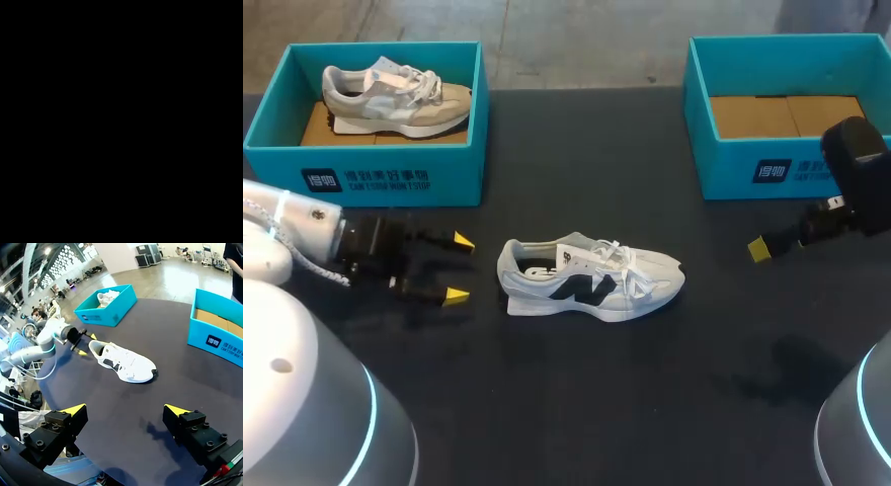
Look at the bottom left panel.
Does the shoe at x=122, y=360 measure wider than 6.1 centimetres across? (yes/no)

Yes

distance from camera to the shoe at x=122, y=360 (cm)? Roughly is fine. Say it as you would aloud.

Thirty-eight centimetres

